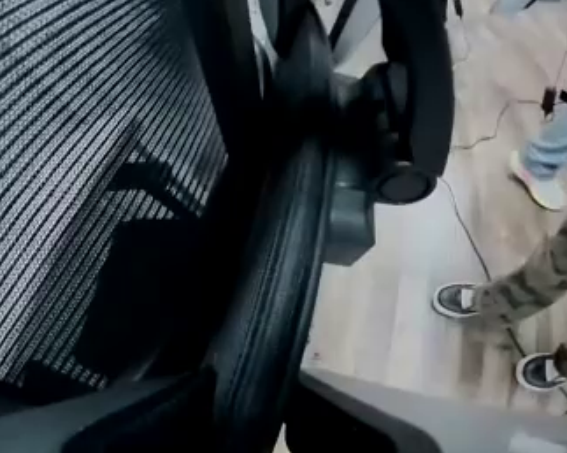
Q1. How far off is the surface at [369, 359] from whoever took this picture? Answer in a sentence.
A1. Measured from the camera, the surface at [369, 359] is 80 centimetres away.

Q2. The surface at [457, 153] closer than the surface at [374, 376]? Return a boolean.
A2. False

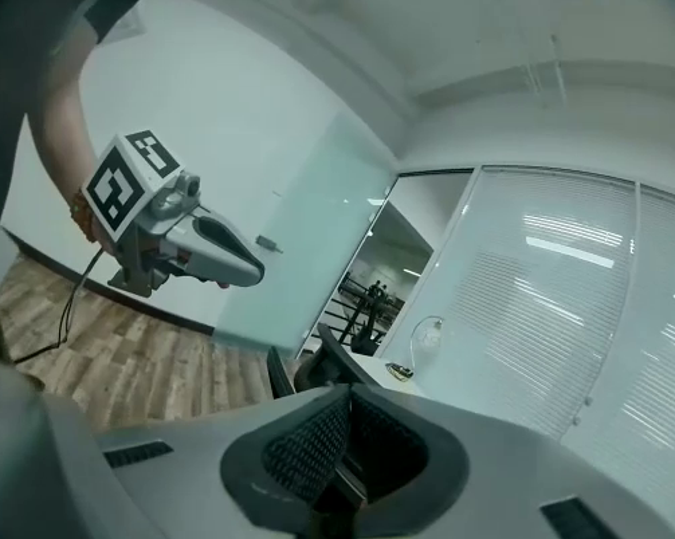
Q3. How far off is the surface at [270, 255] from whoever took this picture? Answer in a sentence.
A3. Measured from the camera, the surface at [270, 255] is 173 centimetres away.

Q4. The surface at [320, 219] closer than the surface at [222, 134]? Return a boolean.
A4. False

